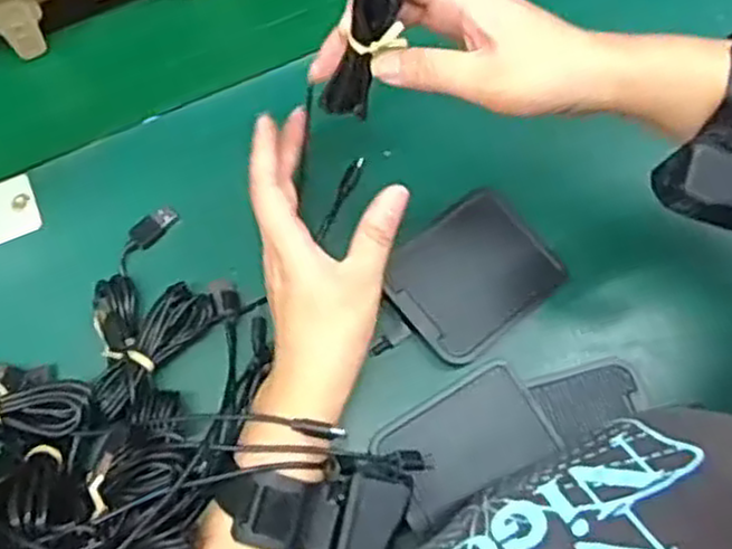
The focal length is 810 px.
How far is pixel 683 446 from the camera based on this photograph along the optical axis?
340 mm

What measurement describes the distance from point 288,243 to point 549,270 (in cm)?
18.1

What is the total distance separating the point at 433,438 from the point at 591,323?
12.5cm

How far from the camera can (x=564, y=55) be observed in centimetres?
37.6

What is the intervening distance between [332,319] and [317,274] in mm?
24

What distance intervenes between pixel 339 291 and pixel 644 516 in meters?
0.17

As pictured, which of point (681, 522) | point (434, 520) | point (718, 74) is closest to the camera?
point (681, 522)

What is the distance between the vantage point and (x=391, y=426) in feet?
1.58

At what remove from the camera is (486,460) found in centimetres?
47.7

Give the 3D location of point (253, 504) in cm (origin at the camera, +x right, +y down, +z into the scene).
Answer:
(-5.5, 11.0, 40.0)

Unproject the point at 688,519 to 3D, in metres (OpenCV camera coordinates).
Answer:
(0.117, 0.088, 0.313)

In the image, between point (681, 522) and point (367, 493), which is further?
point (367, 493)

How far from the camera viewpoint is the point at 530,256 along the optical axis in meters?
0.51

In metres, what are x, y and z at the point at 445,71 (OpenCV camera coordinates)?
(0.037, -0.096, 0.378)

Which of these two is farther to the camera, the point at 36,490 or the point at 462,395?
the point at 462,395

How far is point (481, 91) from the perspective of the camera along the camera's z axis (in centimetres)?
37.9

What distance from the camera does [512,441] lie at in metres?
0.48

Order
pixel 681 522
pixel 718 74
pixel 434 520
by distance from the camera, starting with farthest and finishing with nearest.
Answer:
pixel 434 520 → pixel 718 74 → pixel 681 522

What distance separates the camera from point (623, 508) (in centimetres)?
33.1

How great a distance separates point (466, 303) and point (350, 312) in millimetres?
106

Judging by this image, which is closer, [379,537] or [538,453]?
[379,537]

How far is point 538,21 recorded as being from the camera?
378 millimetres

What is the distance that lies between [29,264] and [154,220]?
0.919 ft
